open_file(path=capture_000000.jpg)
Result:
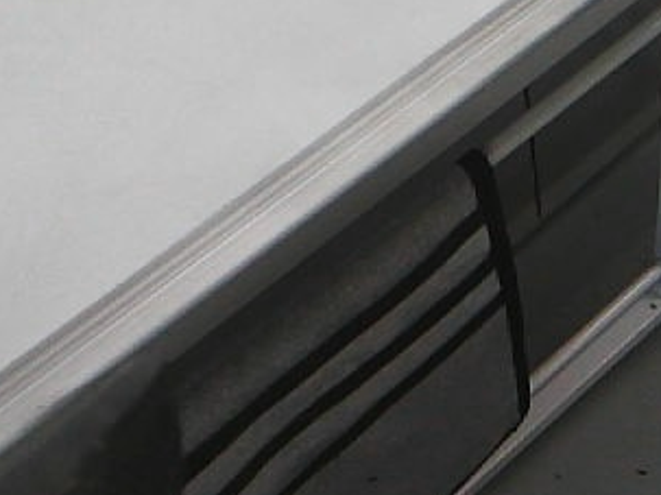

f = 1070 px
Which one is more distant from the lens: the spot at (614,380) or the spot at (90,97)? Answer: The spot at (614,380) is deeper.
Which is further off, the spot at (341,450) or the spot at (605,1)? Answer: The spot at (341,450) lies farther out.
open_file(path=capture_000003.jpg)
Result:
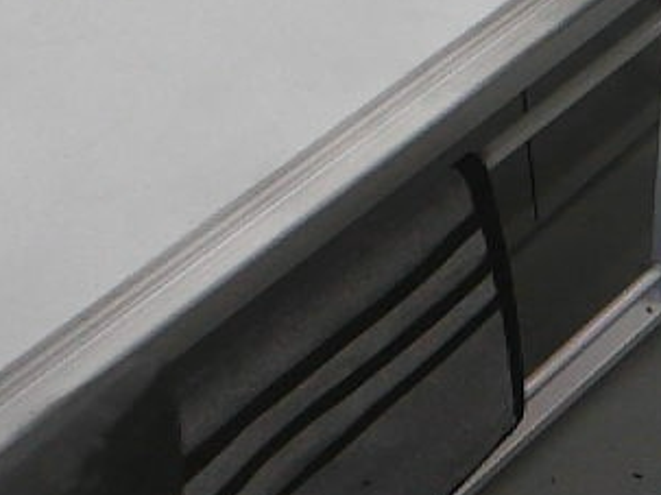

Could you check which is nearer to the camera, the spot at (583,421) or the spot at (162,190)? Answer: The spot at (162,190) is closest.
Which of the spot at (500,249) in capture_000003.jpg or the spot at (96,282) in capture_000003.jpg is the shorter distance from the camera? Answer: The spot at (96,282) in capture_000003.jpg is nearer the lens.
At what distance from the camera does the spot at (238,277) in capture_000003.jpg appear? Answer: Maybe 0.343 meters.
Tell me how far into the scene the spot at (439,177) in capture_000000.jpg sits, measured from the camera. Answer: About 0.456 meters from the camera.
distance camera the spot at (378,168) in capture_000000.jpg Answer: It's roughly 0.350 meters from the lens.
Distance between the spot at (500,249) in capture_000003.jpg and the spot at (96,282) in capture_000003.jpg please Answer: It's about 0.239 meters.
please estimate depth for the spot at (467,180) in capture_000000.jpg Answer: It's about 0.464 meters away.
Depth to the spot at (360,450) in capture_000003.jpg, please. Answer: The depth is 0.551 meters.
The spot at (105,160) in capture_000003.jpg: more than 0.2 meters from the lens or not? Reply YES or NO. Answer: YES
